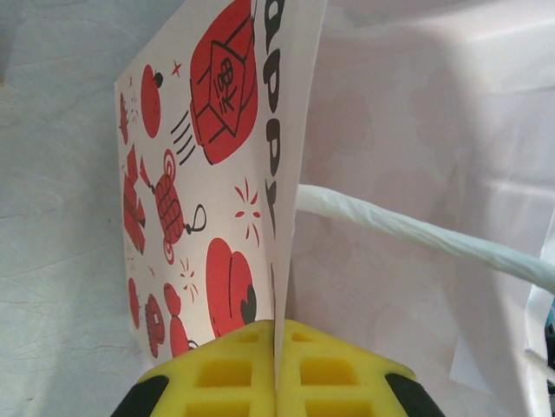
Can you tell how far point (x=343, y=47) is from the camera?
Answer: 195 mm
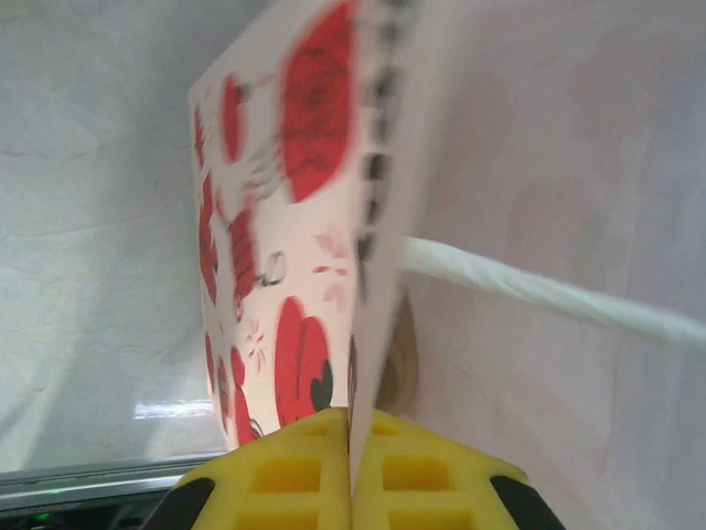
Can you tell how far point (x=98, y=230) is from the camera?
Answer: 297 mm
